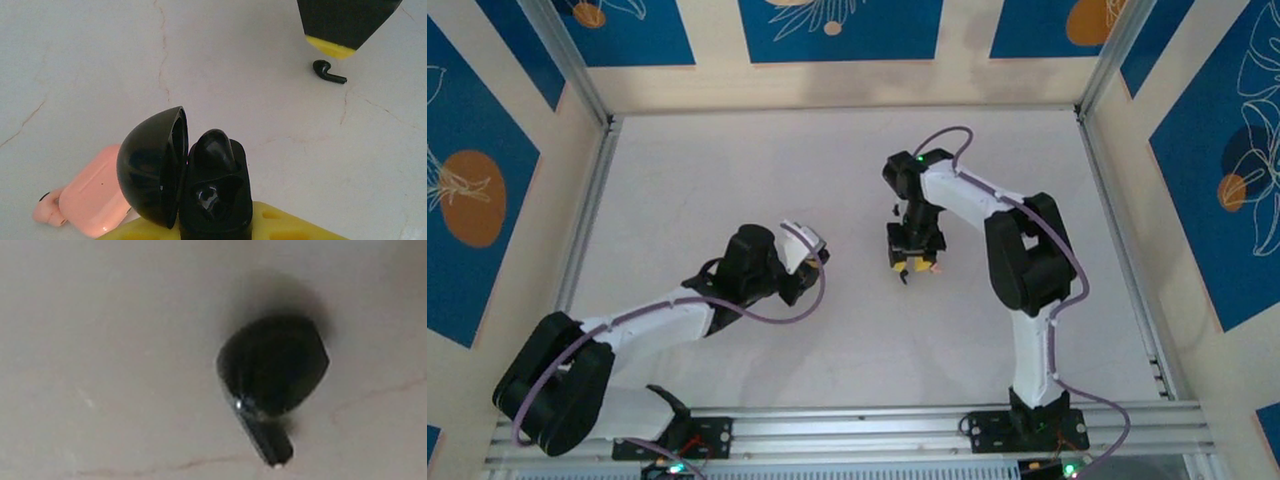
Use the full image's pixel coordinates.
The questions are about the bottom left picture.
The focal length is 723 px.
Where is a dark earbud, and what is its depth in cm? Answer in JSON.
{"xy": [272, 365], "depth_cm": 10.5}
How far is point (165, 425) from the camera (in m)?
0.13
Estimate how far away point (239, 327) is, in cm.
11.4
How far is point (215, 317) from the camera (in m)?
0.11
